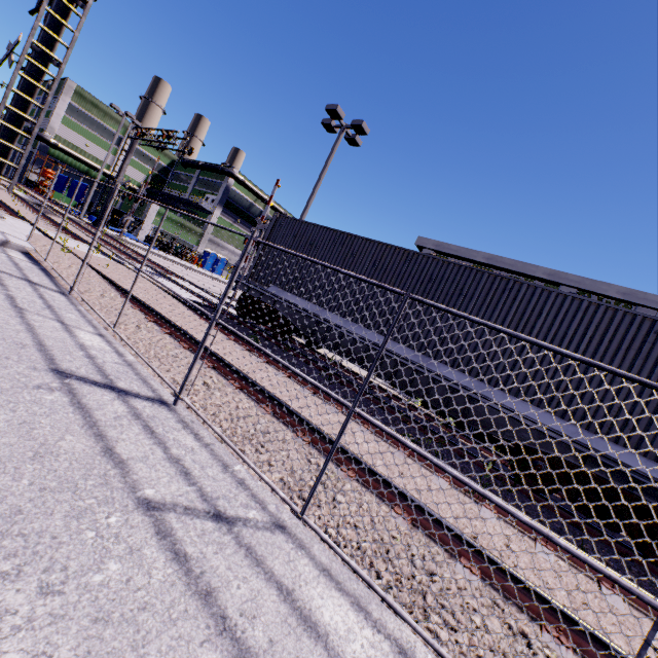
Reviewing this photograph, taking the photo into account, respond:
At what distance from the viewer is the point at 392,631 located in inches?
88.4

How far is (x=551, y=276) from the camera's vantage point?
71.0ft

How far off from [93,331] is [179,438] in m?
2.91

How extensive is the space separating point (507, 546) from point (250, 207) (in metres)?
54.8

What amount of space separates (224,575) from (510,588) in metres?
2.56

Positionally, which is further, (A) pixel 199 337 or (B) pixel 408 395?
(B) pixel 408 395

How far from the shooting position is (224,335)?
8281 mm

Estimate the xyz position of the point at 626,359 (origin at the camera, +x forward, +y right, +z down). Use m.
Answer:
(6.05, 5.47, 0.56)

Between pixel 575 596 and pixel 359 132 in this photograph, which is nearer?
pixel 575 596

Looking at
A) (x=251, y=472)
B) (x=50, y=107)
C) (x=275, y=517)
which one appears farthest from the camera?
(x=50, y=107)

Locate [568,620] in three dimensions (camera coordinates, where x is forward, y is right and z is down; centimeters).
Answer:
(273, 198, 242)

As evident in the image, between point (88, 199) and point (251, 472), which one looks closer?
point (251, 472)

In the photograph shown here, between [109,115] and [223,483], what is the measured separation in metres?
62.6

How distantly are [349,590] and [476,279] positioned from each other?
6977 millimetres

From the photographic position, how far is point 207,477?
9.61 ft

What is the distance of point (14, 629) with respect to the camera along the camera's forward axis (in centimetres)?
139

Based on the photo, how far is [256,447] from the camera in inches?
144

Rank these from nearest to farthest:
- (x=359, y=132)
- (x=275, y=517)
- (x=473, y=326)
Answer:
(x=275, y=517) → (x=473, y=326) → (x=359, y=132)

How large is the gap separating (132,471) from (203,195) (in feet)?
181

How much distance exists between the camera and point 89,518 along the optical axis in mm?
2035

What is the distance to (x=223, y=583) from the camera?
6.64 feet

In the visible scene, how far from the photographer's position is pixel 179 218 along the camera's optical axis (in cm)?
4434

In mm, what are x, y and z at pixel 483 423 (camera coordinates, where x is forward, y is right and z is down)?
(6930, 3259, 1981)
